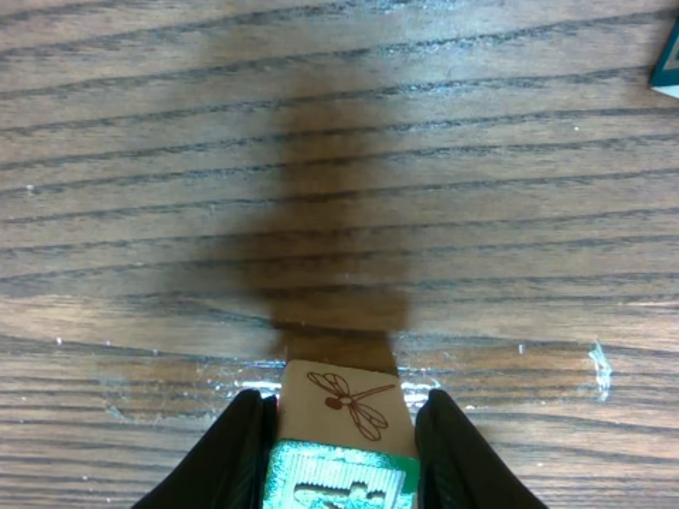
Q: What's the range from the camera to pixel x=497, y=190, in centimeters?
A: 10.6 centimeters
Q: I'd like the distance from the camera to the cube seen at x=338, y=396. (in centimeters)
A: 10.6 centimeters
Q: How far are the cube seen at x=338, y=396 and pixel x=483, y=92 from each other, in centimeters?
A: 7.5 centimeters
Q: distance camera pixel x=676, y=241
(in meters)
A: 0.110 meters
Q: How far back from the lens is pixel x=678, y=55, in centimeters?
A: 9.3 centimeters
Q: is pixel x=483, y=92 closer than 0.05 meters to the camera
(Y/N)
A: N
